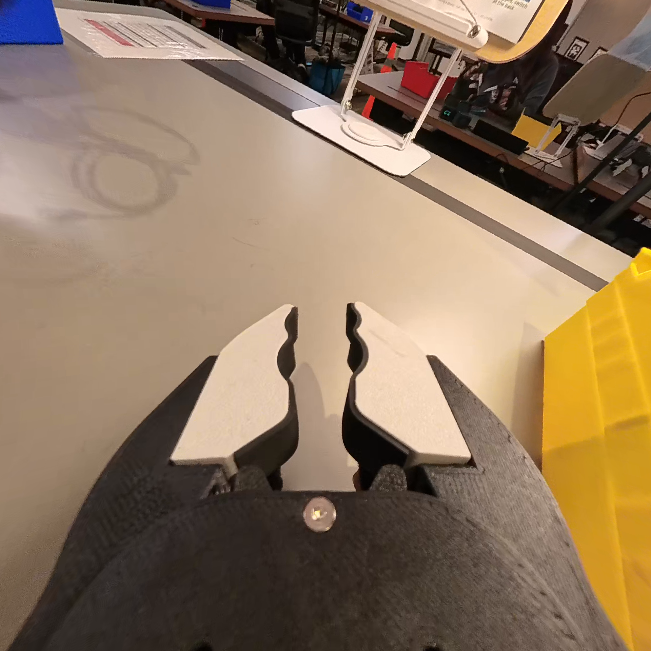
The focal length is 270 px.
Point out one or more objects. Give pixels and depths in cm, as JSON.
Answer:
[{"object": "yellow bin", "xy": [598, 422], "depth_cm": 16.5}, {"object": "bare table", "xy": [247, 229], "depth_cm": 26.9}]

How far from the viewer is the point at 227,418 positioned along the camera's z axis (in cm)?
7.2

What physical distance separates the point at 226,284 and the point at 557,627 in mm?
230

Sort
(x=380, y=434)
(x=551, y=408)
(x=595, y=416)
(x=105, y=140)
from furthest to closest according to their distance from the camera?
(x=105, y=140), (x=551, y=408), (x=595, y=416), (x=380, y=434)

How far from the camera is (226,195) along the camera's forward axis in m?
0.29

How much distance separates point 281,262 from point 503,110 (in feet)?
6.85

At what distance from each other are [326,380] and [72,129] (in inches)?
15.07

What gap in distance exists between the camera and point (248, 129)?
39.8 centimetres

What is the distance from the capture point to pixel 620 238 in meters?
1.46

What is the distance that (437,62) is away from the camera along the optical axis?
453.5 cm

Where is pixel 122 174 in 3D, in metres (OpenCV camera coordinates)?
(-0.201, -0.150, 0.271)

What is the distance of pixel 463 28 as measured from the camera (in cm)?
36.0

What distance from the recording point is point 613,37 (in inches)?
154.20

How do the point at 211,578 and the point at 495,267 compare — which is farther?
the point at 495,267

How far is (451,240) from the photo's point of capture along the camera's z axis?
353 mm

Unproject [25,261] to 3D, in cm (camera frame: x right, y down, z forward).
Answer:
(-21.0, -4.5, 19.2)

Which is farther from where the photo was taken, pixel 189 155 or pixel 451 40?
pixel 451 40

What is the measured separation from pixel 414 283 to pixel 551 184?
5.157 ft
